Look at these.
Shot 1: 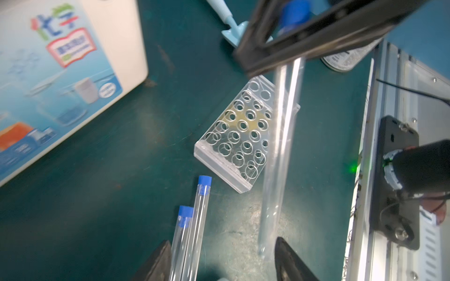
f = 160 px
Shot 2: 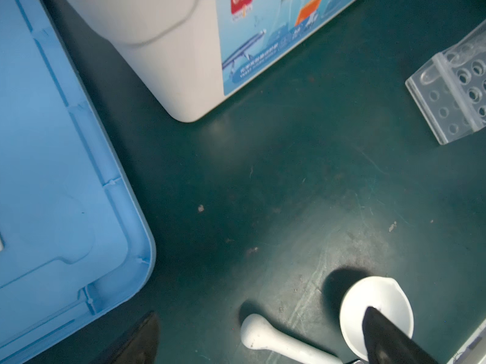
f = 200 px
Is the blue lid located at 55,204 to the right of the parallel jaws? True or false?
False.
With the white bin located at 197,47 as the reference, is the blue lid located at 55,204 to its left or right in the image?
Left.
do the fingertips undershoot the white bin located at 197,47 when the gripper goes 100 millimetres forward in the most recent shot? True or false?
False.
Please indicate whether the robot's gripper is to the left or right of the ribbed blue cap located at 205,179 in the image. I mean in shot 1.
Right.
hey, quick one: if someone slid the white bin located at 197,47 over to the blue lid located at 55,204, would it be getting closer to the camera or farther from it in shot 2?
Farther.
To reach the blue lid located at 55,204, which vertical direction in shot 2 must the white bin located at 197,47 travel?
Down.
